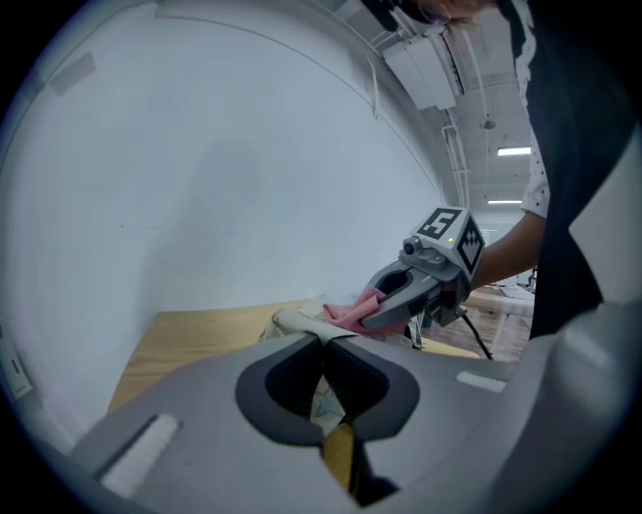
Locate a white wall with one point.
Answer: (200, 180)
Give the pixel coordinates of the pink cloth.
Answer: (357, 309)
